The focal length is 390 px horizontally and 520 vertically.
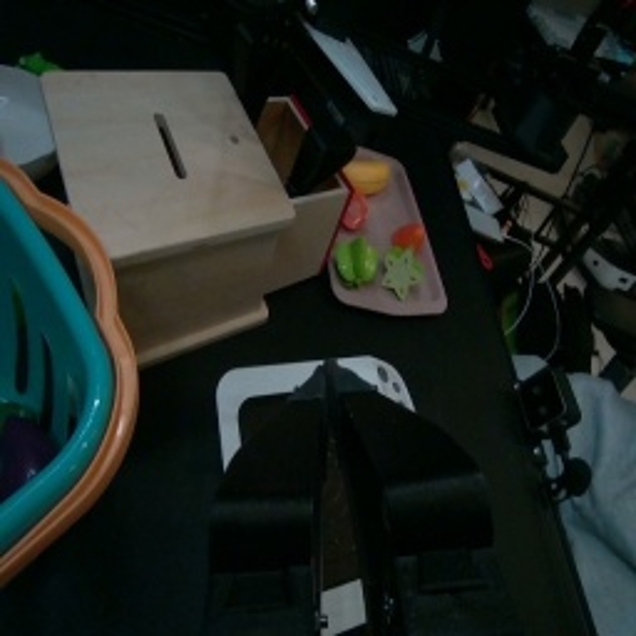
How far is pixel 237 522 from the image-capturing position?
70 millimetres

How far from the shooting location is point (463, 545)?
71 mm

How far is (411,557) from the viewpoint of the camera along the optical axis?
2.79 inches

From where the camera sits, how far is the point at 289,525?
70mm

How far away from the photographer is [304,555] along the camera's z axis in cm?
7.0

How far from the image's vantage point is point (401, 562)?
7.1cm

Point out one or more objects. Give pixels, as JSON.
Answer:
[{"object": "pink tray", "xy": [386, 214]}]

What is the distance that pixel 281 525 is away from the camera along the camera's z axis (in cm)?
7.0

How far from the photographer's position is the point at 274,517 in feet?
0.232
